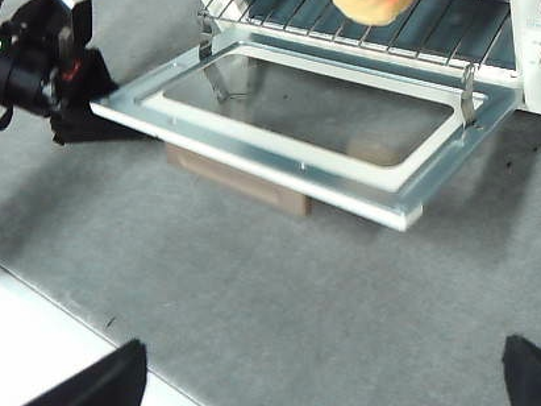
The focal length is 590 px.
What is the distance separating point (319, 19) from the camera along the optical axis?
1.738 ft

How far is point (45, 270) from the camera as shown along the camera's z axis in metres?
0.550

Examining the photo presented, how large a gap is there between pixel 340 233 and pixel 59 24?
0.270 meters

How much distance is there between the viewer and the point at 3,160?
2.175ft

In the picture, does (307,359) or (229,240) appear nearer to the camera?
(307,359)

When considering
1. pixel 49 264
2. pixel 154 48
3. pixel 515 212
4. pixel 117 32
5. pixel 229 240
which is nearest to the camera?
pixel 515 212

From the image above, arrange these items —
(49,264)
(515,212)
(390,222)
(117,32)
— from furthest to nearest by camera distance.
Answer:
(117,32)
(49,264)
(515,212)
(390,222)

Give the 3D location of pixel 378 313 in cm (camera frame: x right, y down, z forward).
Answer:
(7.5, 7.6, 40.4)

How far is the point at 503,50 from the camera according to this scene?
43.6 cm

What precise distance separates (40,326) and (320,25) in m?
0.352

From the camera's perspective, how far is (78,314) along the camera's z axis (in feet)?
1.668

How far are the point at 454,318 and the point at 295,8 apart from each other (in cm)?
32.1

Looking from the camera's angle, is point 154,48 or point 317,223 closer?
point 317,223

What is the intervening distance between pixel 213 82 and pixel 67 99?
145mm

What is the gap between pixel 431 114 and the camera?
0.477 meters

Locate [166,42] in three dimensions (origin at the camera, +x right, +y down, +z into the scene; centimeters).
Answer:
(-11.3, -17.5, 66.8)

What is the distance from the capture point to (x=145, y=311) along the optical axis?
1.583 feet

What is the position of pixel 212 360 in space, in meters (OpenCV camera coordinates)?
(-0.042, 0.115, 0.436)

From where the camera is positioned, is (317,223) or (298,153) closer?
(298,153)

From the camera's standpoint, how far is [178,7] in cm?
69.6

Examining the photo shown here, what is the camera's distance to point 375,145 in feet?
1.580

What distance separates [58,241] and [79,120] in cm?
11.5

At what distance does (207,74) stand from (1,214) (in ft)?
0.805
